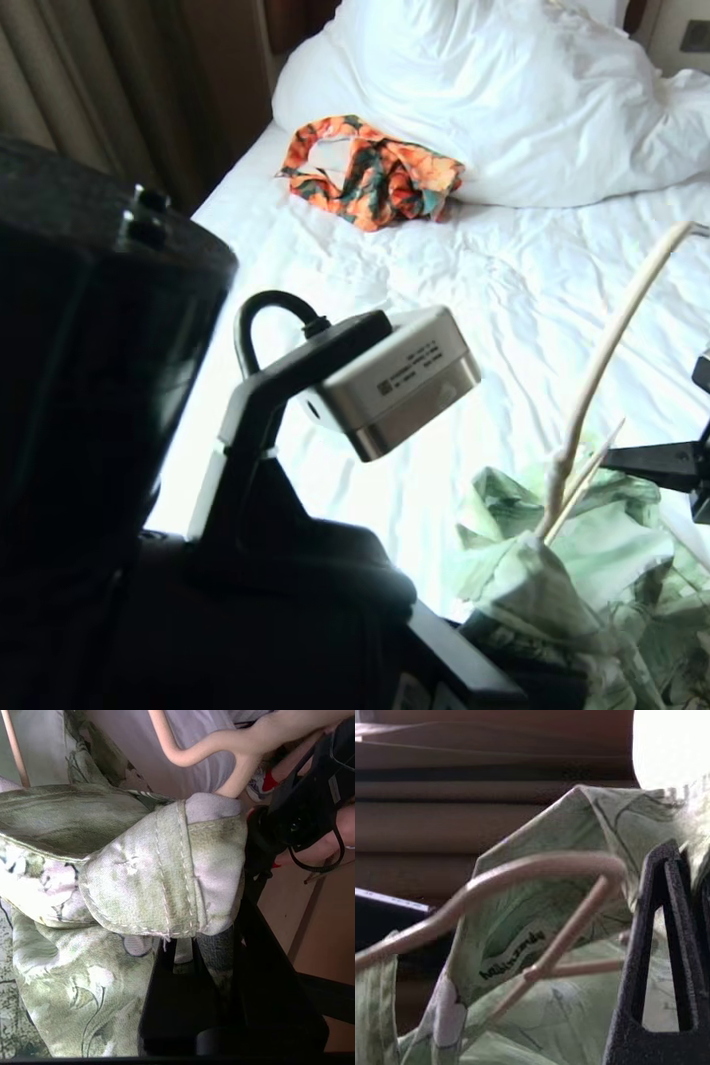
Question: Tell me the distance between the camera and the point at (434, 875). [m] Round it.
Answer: Close to 1.5 metres.

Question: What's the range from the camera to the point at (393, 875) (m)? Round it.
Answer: I'd say 1.5 metres.

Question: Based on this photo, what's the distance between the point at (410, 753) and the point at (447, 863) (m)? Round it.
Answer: 0.3 metres or so.

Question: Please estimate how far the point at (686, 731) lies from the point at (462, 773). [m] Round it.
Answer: About 1.0 metres apart.

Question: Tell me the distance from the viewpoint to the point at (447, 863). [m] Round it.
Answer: Approximately 1.5 metres.

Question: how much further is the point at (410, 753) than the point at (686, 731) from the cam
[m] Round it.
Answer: The point at (410, 753) is 0.9 metres farther back.

